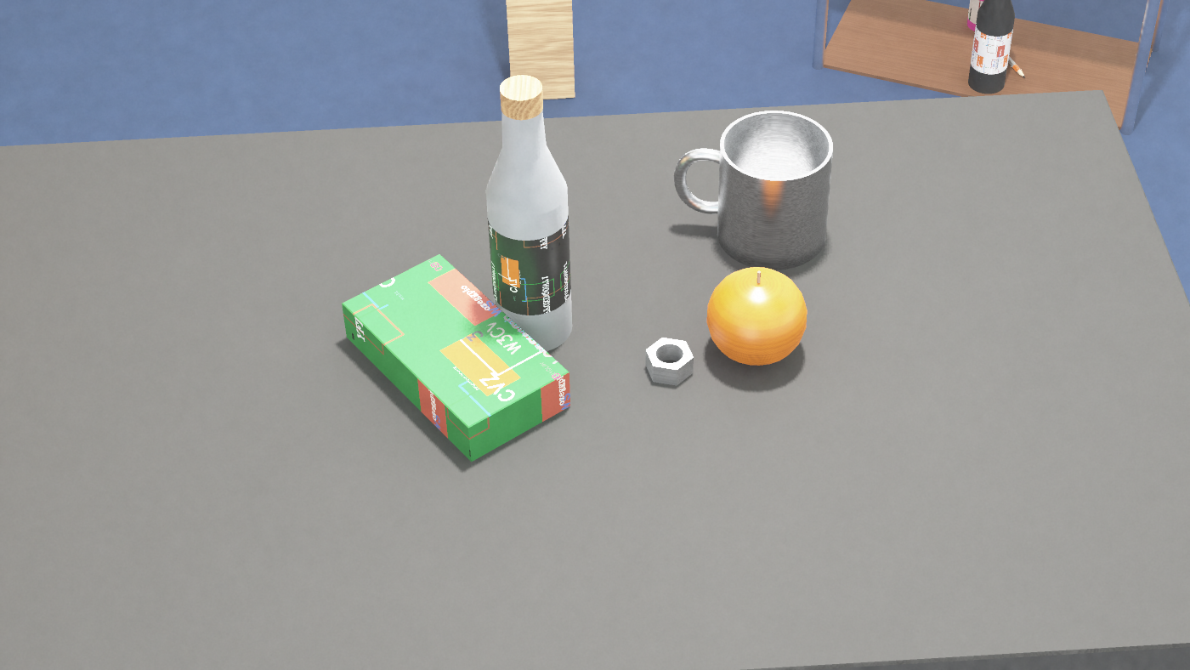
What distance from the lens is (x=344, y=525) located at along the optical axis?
140.8 centimetres

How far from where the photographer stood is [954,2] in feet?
11.437

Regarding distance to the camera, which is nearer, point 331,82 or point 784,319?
point 784,319

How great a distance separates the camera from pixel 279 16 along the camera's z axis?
3.492m

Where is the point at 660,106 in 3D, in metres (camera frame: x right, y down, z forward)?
(0.108, -0.378, 3.284)

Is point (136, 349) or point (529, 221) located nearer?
point (529, 221)

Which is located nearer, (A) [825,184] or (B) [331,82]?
(A) [825,184]

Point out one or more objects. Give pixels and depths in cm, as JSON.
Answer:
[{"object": "box", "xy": [456, 356], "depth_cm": 147.6}, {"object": "nut", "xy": [671, 353], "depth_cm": 151.7}]

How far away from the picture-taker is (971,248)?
1.609 meters

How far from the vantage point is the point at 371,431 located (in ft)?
4.835

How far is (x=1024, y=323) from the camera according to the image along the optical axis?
1.545 meters

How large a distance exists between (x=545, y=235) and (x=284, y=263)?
0.883 ft

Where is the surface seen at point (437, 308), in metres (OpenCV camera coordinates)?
(-0.120, -0.020, 1.515)

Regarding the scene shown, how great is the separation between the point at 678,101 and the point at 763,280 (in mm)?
1843

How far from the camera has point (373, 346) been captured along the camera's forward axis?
1507 mm

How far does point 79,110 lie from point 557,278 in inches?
79.69

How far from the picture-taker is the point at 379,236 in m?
1.633

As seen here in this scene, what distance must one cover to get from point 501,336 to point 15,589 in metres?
0.392
